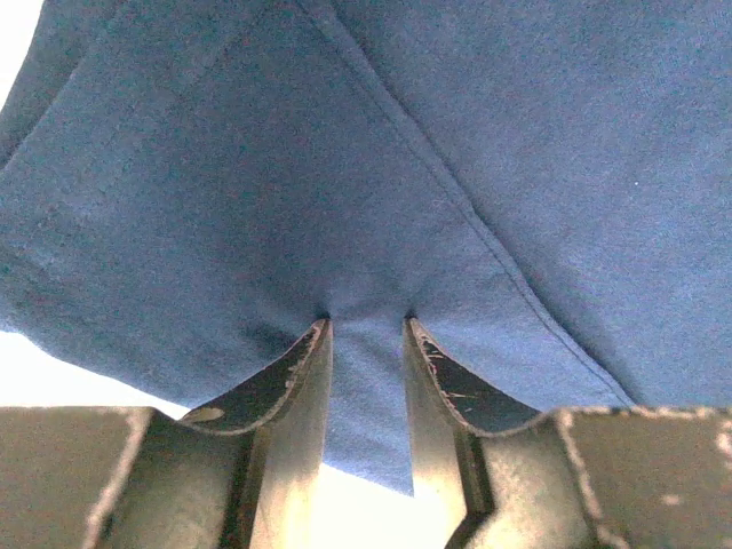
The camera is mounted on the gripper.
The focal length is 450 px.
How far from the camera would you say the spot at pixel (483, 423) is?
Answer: 6.7 cm
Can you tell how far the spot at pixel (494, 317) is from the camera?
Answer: 14.9 cm
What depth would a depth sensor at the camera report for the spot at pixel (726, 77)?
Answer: 11.8 cm
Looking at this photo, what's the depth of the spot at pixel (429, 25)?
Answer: 10.8 cm
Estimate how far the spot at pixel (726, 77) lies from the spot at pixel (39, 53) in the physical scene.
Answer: 17.7 cm
